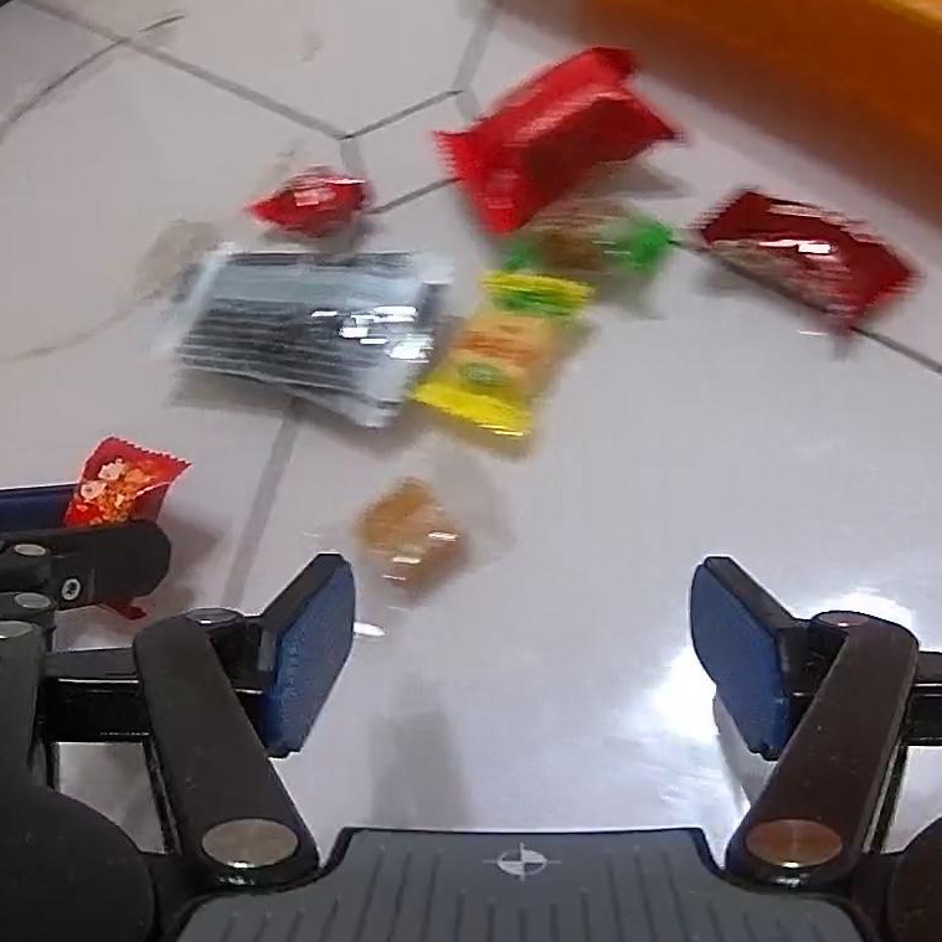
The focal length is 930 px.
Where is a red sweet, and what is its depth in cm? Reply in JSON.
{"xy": [574, 119], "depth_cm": 25.6}
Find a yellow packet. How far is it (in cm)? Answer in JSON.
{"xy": [505, 349], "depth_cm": 23.6}
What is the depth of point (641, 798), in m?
0.177
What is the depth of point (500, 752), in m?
0.190
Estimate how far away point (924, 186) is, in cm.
24.9
